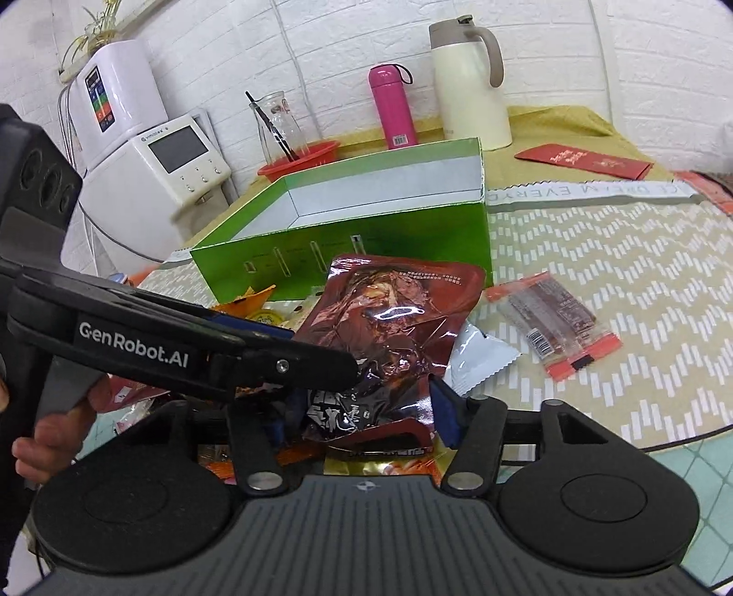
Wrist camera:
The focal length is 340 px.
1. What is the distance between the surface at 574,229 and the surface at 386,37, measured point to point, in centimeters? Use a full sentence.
The Euclidean distance from the surface at 574,229 to the surface at 386,37 measures 57.7cm.
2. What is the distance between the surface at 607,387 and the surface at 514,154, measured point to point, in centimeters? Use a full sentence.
The Euclidean distance from the surface at 607,387 to the surface at 514,154 measures 47.2cm.
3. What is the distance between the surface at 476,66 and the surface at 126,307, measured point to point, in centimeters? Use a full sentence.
The Euclidean distance from the surface at 476,66 to the surface at 126,307 measures 61.6cm.
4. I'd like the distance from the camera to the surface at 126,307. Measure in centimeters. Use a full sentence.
The surface at 126,307 appears at a camera distance of 7.8cm.
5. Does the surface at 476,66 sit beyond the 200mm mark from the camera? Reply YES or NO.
YES
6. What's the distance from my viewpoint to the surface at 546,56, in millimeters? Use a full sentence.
Seen from the camera, the surface at 546,56 lies at a depth of 489mm.
